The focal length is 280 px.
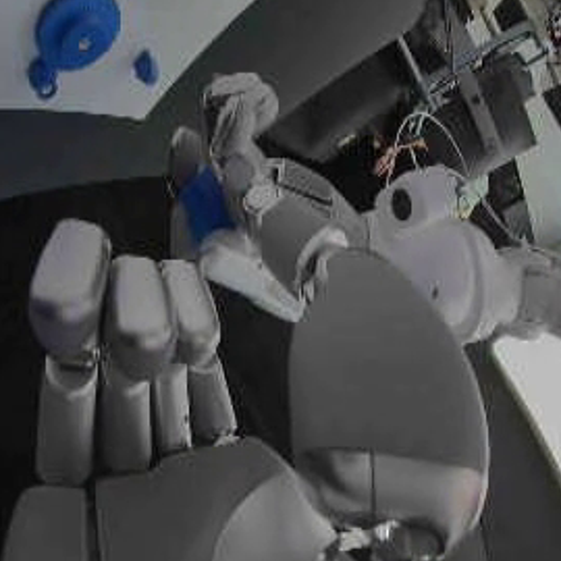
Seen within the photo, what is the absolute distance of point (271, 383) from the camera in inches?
55.64

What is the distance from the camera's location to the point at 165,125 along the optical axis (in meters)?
0.371

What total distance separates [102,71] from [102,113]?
58 millimetres

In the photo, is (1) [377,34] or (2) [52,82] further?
(1) [377,34]

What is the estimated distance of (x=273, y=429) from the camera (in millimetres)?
1286

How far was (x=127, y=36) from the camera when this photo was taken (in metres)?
0.174

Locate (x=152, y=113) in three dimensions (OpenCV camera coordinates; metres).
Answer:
(-0.163, -0.179, 0.319)

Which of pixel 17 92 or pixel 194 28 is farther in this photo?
pixel 194 28

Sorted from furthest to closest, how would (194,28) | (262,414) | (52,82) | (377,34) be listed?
(262,414) > (377,34) > (194,28) > (52,82)

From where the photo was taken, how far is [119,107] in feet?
0.810

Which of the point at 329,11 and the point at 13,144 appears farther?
the point at 329,11

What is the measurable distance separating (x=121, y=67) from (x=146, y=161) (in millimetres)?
256

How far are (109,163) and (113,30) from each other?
0.252m

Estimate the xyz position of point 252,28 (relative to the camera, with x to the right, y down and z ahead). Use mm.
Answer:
(-25, -240, 282)

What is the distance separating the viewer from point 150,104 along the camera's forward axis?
0.286 m

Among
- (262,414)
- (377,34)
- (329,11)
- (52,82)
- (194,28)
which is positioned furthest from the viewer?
(262,414)

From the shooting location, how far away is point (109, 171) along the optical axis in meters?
0.374

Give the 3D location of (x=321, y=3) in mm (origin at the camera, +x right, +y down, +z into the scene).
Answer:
(63, -288, 301)

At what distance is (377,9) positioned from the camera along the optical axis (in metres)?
0.380

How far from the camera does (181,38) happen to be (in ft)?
0.722

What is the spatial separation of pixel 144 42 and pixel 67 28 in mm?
88

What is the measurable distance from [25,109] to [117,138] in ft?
0.529

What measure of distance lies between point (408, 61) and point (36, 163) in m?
1.293
